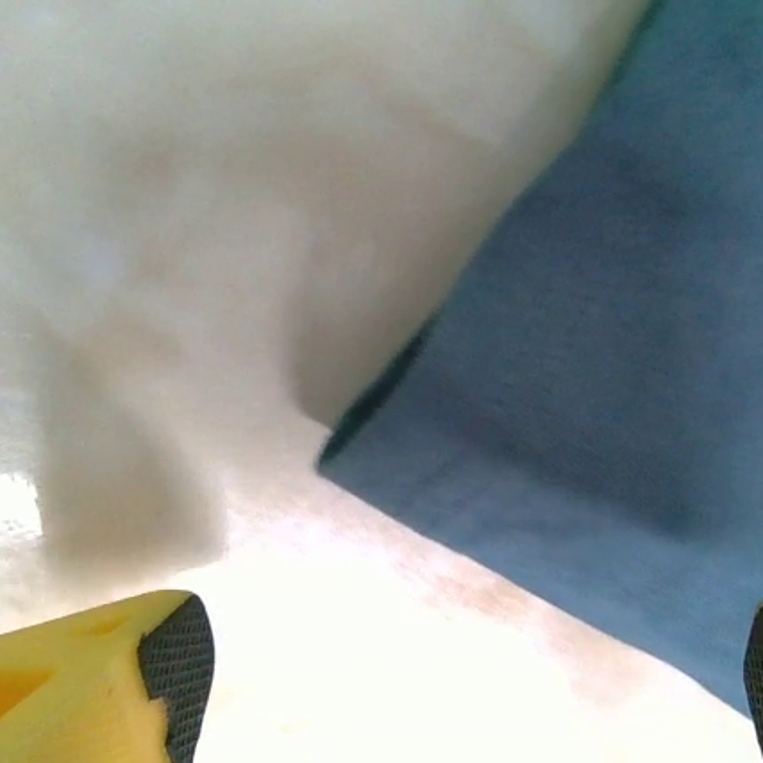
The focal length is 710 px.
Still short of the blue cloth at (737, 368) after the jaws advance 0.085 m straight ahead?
No.
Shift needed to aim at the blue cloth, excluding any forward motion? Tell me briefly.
0.044 m to the right and 0.020 m up, roughly.
